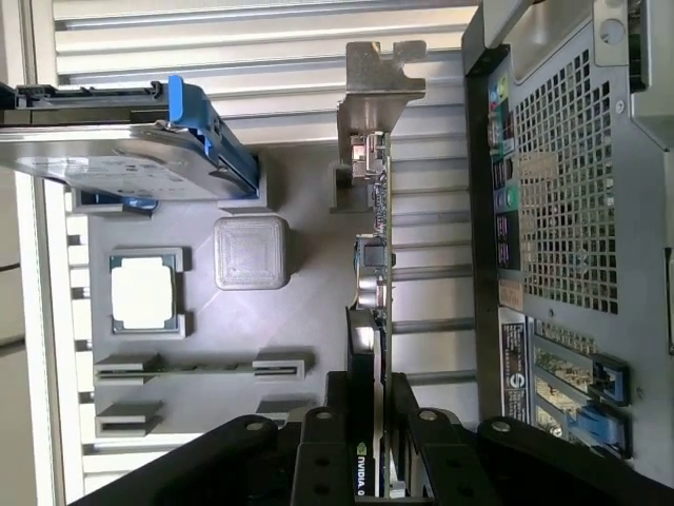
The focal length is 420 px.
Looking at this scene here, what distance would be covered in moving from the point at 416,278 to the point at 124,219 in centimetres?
21.6

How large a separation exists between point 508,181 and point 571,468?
0.659ft

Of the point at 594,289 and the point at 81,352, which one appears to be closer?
the point at 594,289

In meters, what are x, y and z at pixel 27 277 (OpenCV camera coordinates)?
(-0.232, 0.015, 0.308)

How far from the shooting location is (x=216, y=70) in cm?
30.4

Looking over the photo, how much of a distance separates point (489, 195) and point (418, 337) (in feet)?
0.370

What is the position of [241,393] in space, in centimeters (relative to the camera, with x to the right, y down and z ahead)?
(-7.0, 9.9, 30.1)

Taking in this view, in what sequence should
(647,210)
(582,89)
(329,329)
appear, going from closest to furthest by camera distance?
(647,210), (582,89), (329,329)

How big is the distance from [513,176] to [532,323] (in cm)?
10.1

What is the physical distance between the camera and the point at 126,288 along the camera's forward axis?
0.286 metres

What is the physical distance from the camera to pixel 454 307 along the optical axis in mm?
306

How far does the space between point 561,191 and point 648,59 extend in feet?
0.211

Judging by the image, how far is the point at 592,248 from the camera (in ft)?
0.579

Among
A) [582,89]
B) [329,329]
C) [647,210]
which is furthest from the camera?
[329,329]

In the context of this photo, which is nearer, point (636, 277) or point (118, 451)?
point (636, 277)

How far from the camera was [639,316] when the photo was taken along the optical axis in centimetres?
14.9

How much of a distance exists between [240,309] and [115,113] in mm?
175

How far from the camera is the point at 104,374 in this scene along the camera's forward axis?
0.915 ft

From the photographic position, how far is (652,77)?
0.149 m

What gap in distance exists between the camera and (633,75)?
5.89 inches

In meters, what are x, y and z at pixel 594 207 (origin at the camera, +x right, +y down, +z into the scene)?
(0.107, -0.021, 0.172)

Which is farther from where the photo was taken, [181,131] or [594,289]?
[594,289]

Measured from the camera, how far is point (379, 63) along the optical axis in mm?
137
